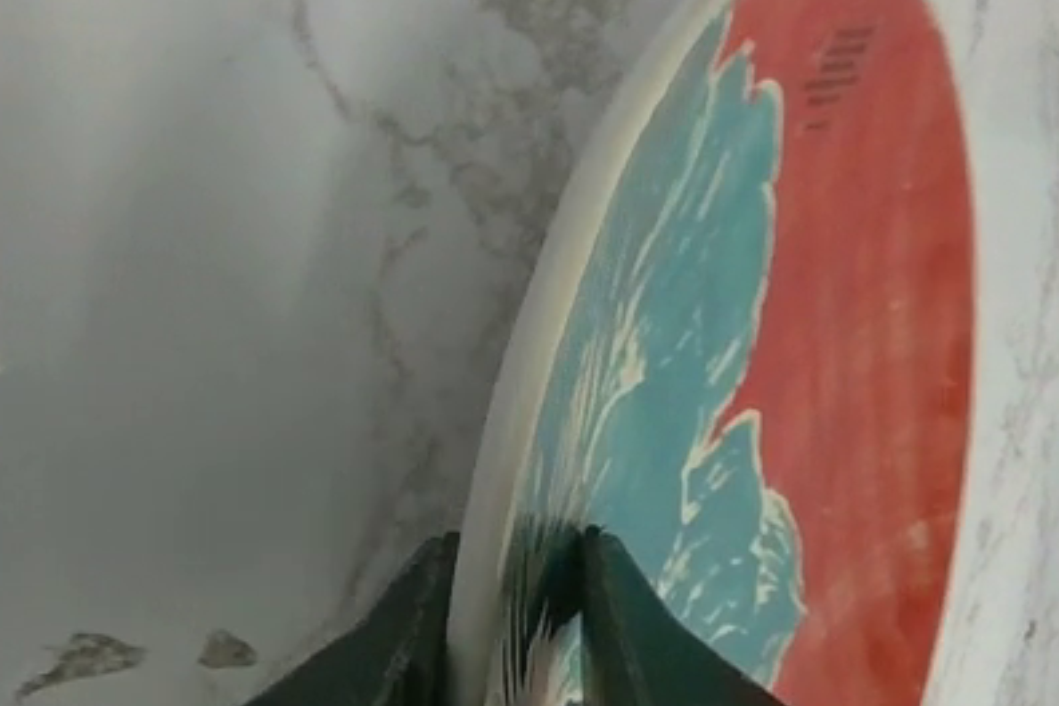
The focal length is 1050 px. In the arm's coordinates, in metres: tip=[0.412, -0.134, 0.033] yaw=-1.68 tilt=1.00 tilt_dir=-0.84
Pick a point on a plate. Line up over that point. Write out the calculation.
Plate: at (739, 373)
Where the gripper would land: (519, 560)
Error right in the picture: about 0.069 m
Error up in the picture: about 0.019 m
Picture right, in the arm's axes = (cos(yaw), sin(yaw)) = (cos(-1.68), sin(-1.68)) = (-0.109, -0.994)
Picture up, in the arm's axes = (-sin(yaw), cos(yaw)) = (0.994, -0.109)
Move = error right * picture right + error up * picture up = 0.069 * (-0.109, -0.994) + 0.019 * (0.994, -0.109) = (0.011, -0.071) m
Goal = tip + move = (0.412, -0.134) + (0.011, -0.071) = (0.423, -0.205) m
Length of the move = sqrt(0.011^2 + (-0.071)^2) = 0.072 m
Lined up before the move (within 0.02 m)? 0.072 >= 0.02, so no
